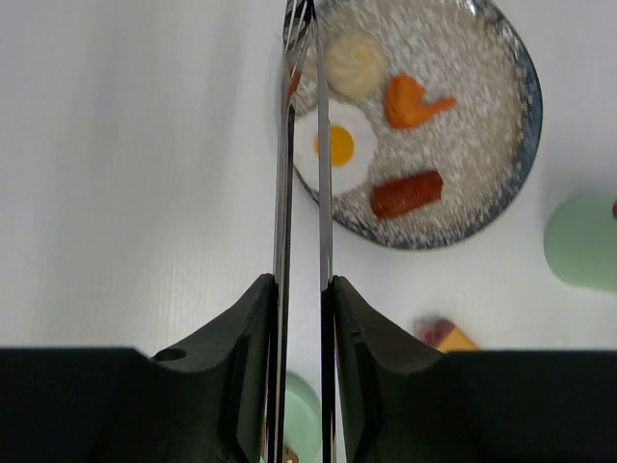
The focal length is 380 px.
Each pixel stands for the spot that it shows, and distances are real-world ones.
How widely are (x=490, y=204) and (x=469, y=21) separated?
0.622 ft

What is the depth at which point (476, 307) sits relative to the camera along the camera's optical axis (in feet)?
1.326

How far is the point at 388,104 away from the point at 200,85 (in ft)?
0.591

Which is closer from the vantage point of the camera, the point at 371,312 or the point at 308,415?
the point at 371,312

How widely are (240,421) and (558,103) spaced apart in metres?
0.484

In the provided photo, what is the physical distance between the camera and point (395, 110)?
0.360 meters

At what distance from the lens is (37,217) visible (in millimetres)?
335

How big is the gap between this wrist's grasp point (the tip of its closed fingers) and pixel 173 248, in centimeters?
24.1

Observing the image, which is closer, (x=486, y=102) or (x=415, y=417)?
(x=415, y=417)

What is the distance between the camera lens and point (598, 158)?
42.2cm

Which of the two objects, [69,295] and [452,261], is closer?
[69,295]

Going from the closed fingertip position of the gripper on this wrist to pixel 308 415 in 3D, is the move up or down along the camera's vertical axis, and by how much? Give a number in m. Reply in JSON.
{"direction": "down", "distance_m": 0.153}

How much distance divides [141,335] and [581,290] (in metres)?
0.475

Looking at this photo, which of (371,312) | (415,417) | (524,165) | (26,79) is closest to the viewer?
(415,417)

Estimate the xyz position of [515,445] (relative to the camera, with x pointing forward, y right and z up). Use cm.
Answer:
(3.0, 1.6, -1.7)

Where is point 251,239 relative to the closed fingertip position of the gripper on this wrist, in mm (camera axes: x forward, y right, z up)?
(215, -55, 15)

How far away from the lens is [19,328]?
0.336m

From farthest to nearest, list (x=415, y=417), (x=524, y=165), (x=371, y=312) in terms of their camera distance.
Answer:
(x=524, y=165), (x=371, y=312), (x=415, y=417)

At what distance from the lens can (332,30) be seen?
358 millimetres

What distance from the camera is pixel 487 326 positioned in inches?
16.02

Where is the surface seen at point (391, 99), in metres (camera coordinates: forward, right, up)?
(0.362, 0.079, 0.131)

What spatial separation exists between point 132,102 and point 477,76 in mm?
344

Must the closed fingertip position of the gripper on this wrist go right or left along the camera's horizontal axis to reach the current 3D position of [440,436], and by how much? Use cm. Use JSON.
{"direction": "right", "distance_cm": 1.6}

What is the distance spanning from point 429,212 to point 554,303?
18.6 centimetres

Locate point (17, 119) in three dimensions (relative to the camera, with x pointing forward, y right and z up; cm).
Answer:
(33.1, -26.0, 10.3)

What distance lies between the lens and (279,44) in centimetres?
36.1

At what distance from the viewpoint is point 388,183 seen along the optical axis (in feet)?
1.211
